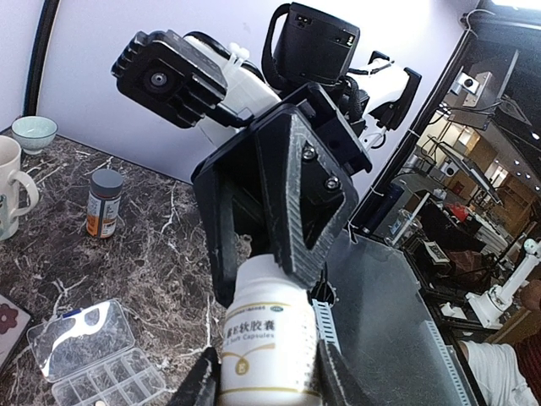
pixel [73, 62] camera distance ... 57.3 cm
point-to-point distance pixel [464, 59]–pixel [275, 175] ... 81.0 cm
distance from camera to pixel [136, 336] ... 33.4 cm
